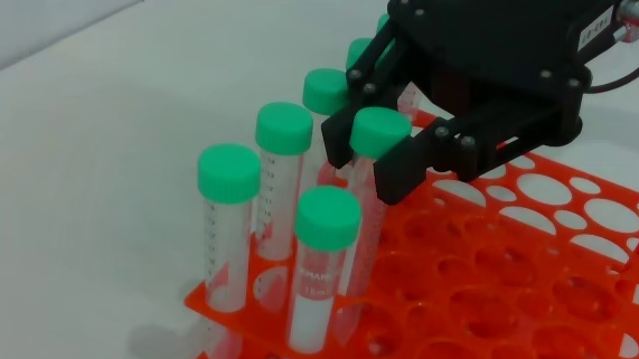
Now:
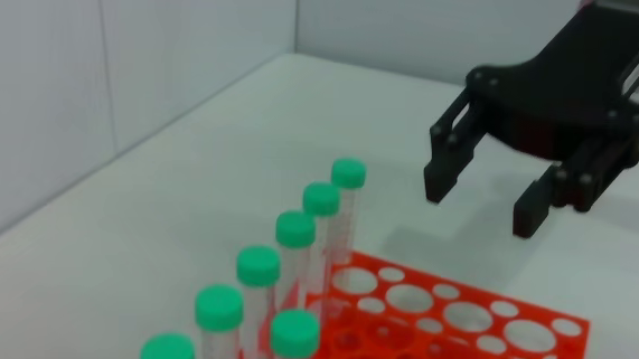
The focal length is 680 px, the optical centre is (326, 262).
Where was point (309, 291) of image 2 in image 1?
hidden
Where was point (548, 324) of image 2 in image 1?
[633, 206]
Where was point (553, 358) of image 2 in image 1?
[637, 240]
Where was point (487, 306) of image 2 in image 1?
[566, 181]
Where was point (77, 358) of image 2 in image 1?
[107, 194]
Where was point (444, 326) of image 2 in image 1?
[518, 196]
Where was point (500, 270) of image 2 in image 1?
[567, 156]
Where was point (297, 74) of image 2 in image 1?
out of view
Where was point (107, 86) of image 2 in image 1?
out of view
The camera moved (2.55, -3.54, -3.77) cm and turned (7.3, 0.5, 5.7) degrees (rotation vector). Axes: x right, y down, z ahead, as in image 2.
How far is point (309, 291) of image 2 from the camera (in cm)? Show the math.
Same point in image 1: hidden, so can't triangulate
Estimated depth ≈ 38.0 cm
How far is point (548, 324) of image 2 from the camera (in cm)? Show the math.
Same point in image 1: (633, 206)
Lens distortion: small
Without the rotation = (633, 206) rotated by (-7.3, -0.5, -5.7) degrees = (622, 263)
Parallax in x = 622 - 548 = 74 px
Pixels from centre = 622 - 326 = 296 px
Depth = (focal length × move right - pixels from centre × move ahead) / parallax = (680 × 2.55 - 296 × (-3.77)) / 74 = (1734 - (-1115.92)) / 74 = 2849.92 / 74 = 38.5 cm
